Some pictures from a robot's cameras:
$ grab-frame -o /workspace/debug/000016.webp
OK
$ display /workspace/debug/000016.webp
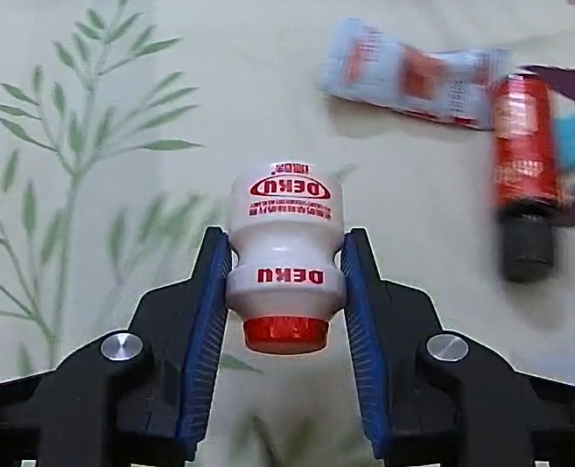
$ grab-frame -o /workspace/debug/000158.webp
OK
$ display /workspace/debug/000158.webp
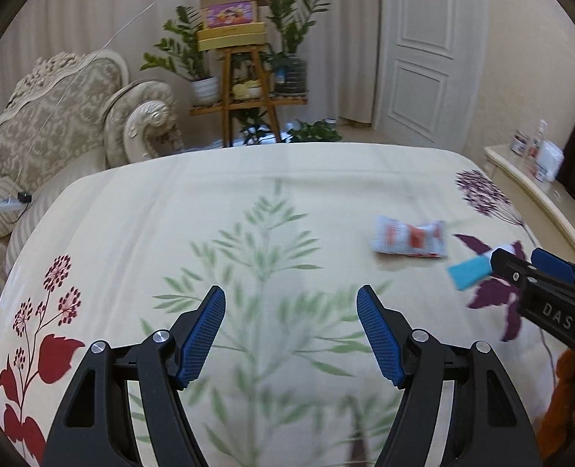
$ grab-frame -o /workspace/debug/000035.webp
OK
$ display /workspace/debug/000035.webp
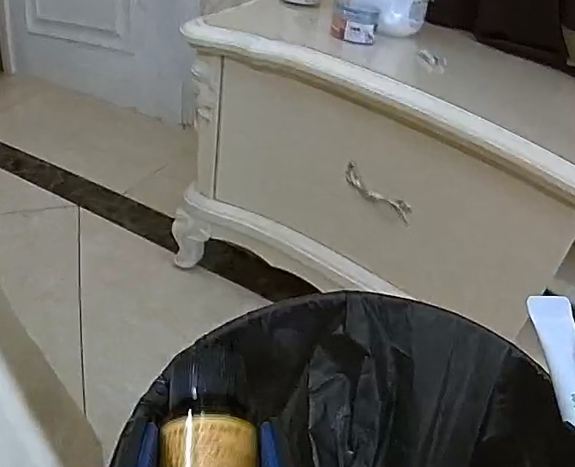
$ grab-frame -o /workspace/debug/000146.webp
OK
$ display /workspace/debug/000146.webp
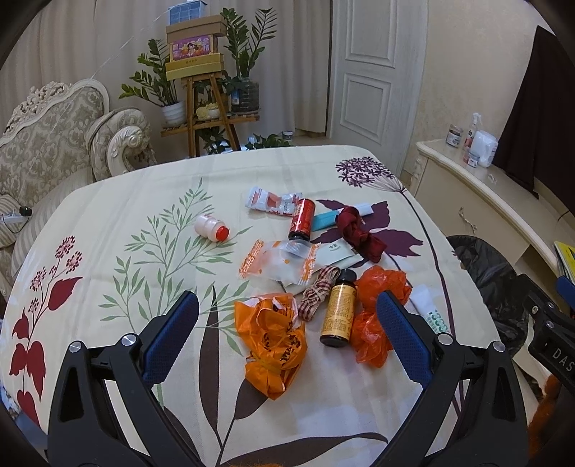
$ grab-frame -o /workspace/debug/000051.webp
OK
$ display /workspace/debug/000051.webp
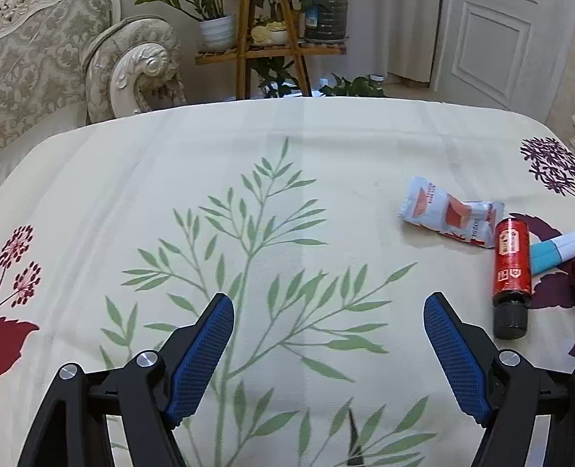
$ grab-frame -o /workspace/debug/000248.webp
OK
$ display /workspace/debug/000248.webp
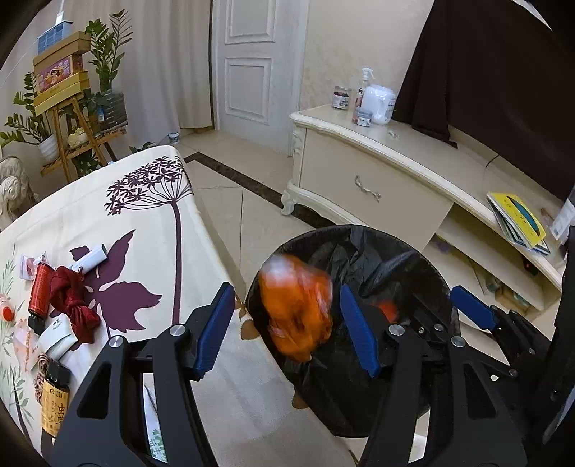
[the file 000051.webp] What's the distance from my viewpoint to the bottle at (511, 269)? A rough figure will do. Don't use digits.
Thirteen centimetres.
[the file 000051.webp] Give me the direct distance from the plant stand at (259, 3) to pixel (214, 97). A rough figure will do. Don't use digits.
Sixty-one centimetres.
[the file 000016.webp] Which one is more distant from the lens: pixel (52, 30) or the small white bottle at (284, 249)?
Pixel (52, 30).
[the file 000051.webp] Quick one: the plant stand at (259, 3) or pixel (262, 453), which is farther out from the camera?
The plant stand at (259, 3).
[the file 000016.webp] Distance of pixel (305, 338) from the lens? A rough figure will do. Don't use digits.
Eleven centimetres.
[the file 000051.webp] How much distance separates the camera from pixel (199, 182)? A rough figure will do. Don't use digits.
Twenty-three centimetres.
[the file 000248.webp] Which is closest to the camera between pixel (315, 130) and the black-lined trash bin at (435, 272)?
The black-lined trash bin at (435, 272).
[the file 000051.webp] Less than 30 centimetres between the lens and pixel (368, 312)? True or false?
True.
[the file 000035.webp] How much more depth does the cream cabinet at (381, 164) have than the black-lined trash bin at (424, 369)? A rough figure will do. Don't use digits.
Forty-six centimetres.
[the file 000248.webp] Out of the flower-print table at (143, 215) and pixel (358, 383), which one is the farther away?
Pixel (358, 383).
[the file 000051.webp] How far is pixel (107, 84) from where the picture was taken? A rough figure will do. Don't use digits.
Sixty-seven centimetres.
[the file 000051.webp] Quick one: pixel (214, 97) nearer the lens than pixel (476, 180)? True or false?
False.
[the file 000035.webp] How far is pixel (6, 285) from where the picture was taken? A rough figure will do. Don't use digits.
Ninety-nine centimetres.
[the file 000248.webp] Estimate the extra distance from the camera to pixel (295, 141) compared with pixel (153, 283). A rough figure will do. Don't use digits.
Seventy centimetres.
